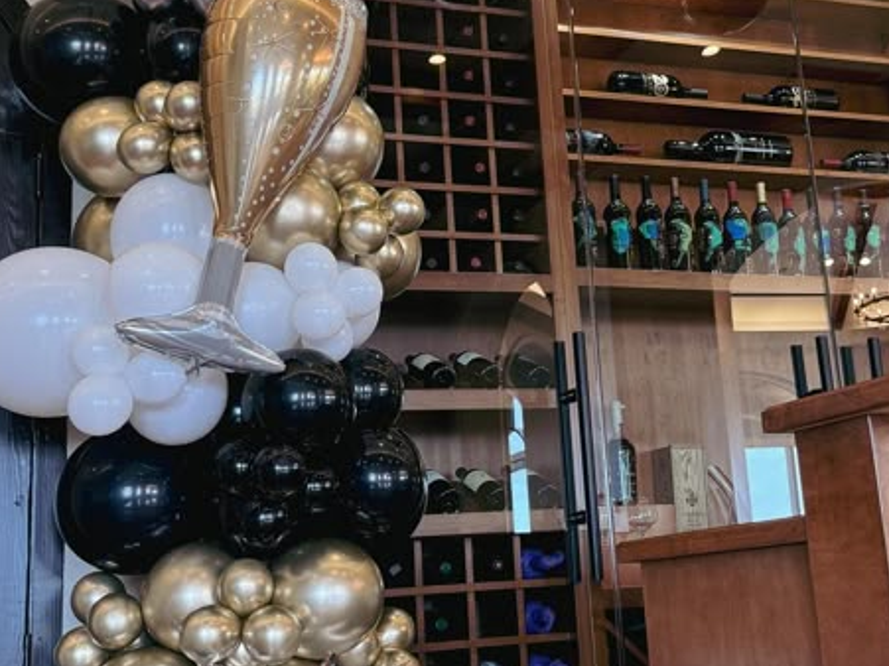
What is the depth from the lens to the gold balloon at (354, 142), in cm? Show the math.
Edges: (375, 112), (330, 183)
True size across the line of sight ≈ 14.8 cm
Size in the image = √((375 - 330)² + (183 - 112)²) = 84 px
Focal length ≈ 1270 px
Distance = focal length · true size / size in the image = 1270 · 14.8 / 84 = 223.8 cm
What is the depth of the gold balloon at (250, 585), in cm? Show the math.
Edges: (243, 559), (243, 619)
True size across the line of sight ≈ 9.0 cm
Size in the image = 619 - 559 = 60 px
Distance = focal length · true size / size in the image = 1270 · 9.0 / 60 = 190.5 cm
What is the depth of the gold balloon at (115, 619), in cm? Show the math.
Edges: (115, 594), (115, 652)
True size across the line of sight ≈ 9.0 cm
Size in the image = 652 - 594 = 58 px
Distance = focal length · true size / size in the image = 1270 · 9.0 / 58 = 197.1 cm
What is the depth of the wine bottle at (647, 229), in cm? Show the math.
Edges: (647, 179), (647, 269)
True size across the line of sight ≈ 24.7 cm
Size in the image = 269 - 179 = 90 px
Distance = focal length · true size / size in the image = 1270 · 24.7 / 90 = 348.5 cm
